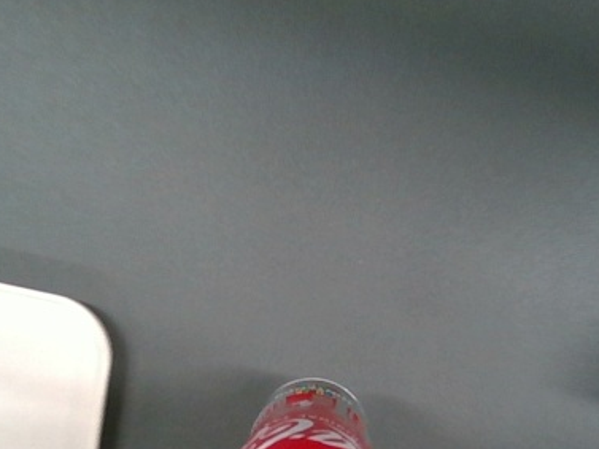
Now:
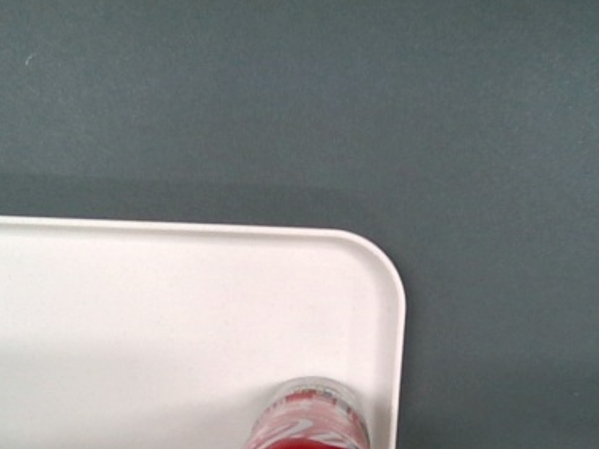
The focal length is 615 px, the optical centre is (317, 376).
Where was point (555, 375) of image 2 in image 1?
[234, 435]
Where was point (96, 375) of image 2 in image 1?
out of view
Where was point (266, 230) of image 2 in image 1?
[10, 284]
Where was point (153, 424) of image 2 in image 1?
out of view
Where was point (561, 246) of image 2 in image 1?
[245, 334]
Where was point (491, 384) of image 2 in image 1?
[183, 434]
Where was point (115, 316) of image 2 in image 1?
out of view
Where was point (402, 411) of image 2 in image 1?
[111, 443]
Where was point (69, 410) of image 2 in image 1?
out of view
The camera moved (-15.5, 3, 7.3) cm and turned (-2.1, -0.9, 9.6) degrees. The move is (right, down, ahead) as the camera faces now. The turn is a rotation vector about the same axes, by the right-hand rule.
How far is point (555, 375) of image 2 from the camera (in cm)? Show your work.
Same point in image 1: (234, 435)
Lens distortion: small
Without the rotation = (234, 435) rotated by (2.1, 0.9, -9.6) degrees = (253, 424)
Disparity in x = 253 - 555 = -302 px
Pixels from centre = 253 - 317 = -64 px
Depth = (focal length * move right - pixels from centre * move ahead) / disparity = (615 * (-15.5) - (-64) * 7.3) / (-302) = (-9532.5 - (-467.2)) / (-302) = -9065.3 / (-302) = 30.0 cm
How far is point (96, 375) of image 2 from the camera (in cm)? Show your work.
Same point in image 1: out of view, so can't triangulate
Depth ≈ 29.7 cm
